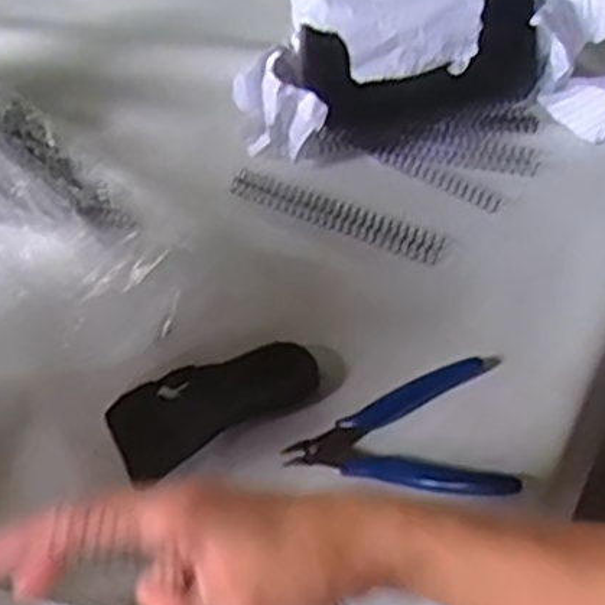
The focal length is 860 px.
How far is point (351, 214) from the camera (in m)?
0.601
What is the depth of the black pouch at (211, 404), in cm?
50.5
